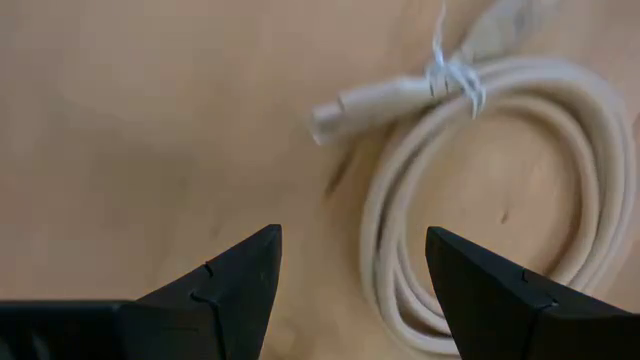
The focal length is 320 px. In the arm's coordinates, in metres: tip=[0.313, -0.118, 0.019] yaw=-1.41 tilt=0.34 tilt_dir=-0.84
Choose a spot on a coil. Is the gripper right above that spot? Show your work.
Coil: at (385, 230)
Spot straight below the gripper: (328, 218)
Offset right in the image ≈ 0.019 m
Offset up in the image ≈ -0.003 m
Image right, in the arm's axes = (cos(yaw), sin(yaw)) = (cos(-1.41), sin(-1.41)) = (0.160, -0.987)
Image up, in the arm's axes = (-sin(yaw), cos(yaw)) = (0.987, 0.160)
Move = offset right × image right + offset up × image up = 0.019 × (0.160, -0.987) + (-0.003) × (0.987, 0.160) = (0.000, -0.019) m
Goal = tip + move = (0.313, -0.118) + (0.000, -0.019) = (0.313, -0.137) m
Length of the move = √(0.000² + (-0.019)²) = 0.019 m
Lined up (within 0.02 m)? 0.019 < 0.02, so yes
